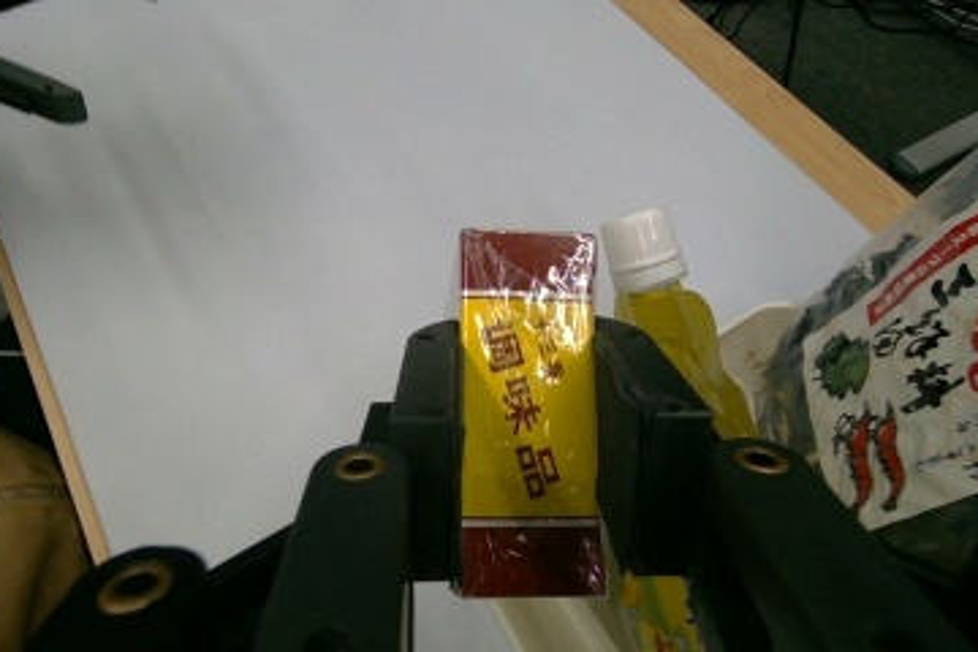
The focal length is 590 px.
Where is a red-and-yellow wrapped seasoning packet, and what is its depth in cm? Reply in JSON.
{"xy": [528, 408], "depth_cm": 9.7}
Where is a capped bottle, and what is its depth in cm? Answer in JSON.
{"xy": [650, 278], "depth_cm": 16.3}
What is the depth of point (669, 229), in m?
0.166
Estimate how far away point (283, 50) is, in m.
0.476
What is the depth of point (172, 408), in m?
0.344
